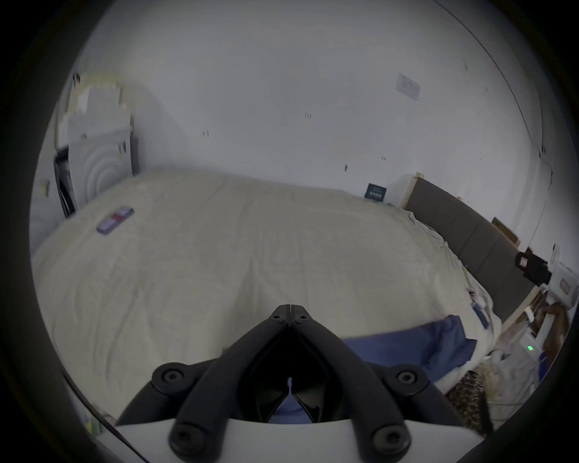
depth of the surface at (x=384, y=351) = 0.277 m
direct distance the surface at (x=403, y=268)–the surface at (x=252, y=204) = 0.645 m
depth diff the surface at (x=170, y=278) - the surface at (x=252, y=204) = -0.376 m
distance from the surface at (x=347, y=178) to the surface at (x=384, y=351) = 1.107 m
